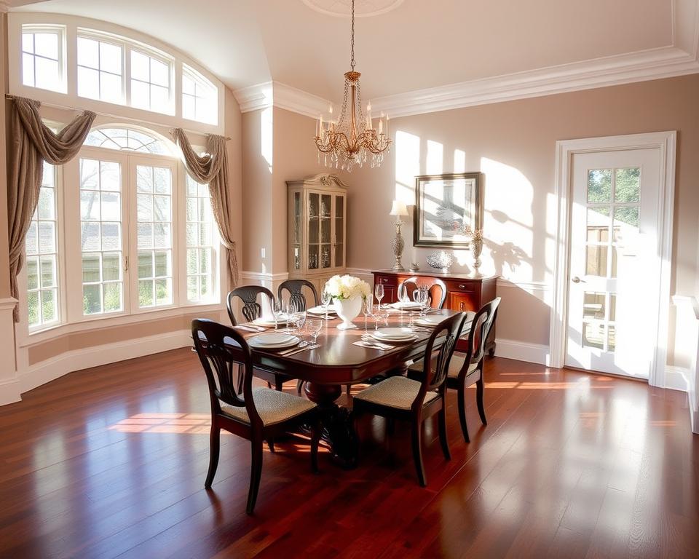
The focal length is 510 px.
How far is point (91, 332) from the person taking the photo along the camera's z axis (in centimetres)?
531

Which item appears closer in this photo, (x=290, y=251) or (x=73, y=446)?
(x=73, y=446)

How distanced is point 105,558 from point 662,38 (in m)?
5.57

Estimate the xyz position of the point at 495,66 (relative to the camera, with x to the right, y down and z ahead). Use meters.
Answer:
(1.54, -2.24, 5.40)

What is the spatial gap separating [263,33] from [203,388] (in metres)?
3.59

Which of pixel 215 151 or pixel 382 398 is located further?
pixel 215 151

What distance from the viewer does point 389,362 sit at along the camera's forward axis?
9.77 feet

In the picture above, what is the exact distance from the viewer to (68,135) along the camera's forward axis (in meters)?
4.72

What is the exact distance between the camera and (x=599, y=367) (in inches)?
207

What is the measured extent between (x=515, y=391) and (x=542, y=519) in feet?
6.86

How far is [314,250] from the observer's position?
6.44 m

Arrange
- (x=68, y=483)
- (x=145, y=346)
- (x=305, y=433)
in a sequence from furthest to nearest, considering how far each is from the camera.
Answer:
1. (x=145, y=346)
2. (x=305, y=433)
3. (x=68, y=483)

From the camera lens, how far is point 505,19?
4762 mm

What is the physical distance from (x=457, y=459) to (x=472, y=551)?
94cm

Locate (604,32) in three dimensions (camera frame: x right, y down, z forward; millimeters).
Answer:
(2304, -2232, 4633)

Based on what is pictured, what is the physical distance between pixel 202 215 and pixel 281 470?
3.93 metres

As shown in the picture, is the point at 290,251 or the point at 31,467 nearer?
the point at 31,467

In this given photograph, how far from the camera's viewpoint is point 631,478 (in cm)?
305

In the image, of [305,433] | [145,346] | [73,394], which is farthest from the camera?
[145,346]

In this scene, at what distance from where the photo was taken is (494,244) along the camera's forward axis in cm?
584

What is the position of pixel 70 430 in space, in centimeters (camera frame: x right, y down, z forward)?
(-202, 109, 371)

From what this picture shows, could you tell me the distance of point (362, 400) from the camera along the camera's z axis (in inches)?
123

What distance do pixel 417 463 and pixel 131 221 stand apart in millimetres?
4108
